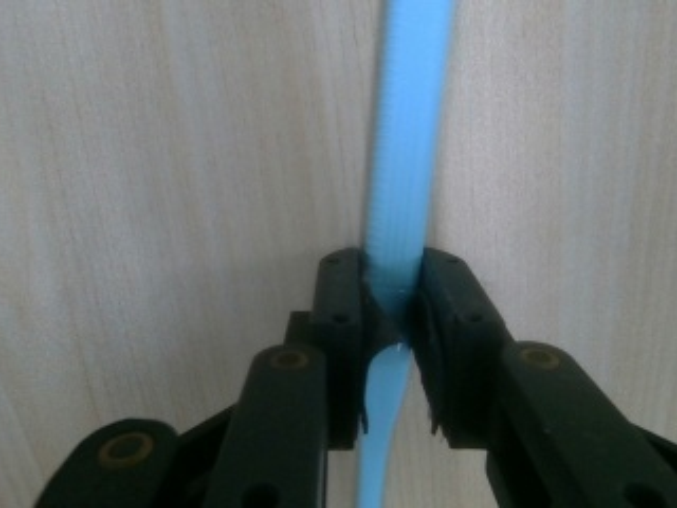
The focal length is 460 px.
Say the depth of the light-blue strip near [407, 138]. 8.6 cm
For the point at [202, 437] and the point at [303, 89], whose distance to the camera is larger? the point at [303, 89]
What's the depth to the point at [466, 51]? 9.7 cm
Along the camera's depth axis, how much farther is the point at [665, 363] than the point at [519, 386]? 5.9 cm
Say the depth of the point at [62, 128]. 10.1 cm
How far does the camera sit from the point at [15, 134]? 10.2 cm
